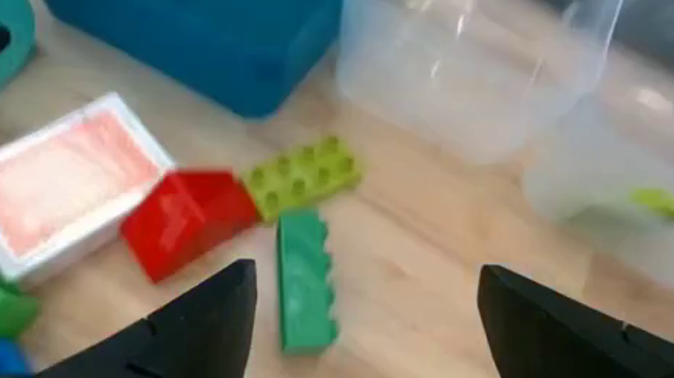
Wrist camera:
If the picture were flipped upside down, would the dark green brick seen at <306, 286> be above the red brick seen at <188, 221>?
Yes.
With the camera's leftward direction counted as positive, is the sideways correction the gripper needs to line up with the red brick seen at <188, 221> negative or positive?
Positive.
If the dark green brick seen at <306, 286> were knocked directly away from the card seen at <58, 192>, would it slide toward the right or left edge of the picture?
Right.
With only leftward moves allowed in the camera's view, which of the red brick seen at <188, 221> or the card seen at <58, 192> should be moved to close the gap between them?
The red brick.
